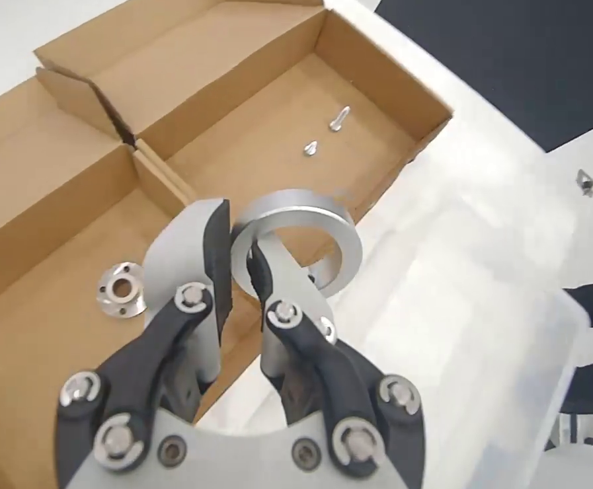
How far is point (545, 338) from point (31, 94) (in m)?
0.732

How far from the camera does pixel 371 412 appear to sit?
0.231 feet

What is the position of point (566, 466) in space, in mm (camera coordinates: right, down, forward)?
(325, 266, 407)

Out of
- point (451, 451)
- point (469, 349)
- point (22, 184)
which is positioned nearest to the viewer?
point (22, 184)

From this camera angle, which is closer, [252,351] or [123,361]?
[123,361]

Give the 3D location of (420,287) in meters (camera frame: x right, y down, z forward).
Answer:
(0.149, 0.052, 0.414)

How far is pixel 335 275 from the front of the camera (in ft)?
0.473

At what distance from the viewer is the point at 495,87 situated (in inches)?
42.13

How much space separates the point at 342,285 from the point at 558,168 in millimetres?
582

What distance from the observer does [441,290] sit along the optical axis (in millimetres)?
422

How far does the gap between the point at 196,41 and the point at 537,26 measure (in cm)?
94.5

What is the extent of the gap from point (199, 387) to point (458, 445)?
0.390 meters

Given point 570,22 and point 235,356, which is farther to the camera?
point 570,22

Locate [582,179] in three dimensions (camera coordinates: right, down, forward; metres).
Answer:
(1.499, -0.342, 1.819)

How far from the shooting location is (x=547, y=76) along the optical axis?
961 mm

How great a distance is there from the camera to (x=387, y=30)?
0.534m

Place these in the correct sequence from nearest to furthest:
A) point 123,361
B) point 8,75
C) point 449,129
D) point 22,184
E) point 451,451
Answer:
point 123,361, point 22,184, point 451,451, point 449,129, point 8,75

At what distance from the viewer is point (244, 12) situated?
44.3 cm

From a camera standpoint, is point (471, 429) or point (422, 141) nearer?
point (471, 429)

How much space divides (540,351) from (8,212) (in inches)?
23.09

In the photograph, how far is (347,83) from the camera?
0.466 metres

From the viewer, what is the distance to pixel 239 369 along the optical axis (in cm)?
26.4

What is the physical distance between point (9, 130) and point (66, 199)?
209mm
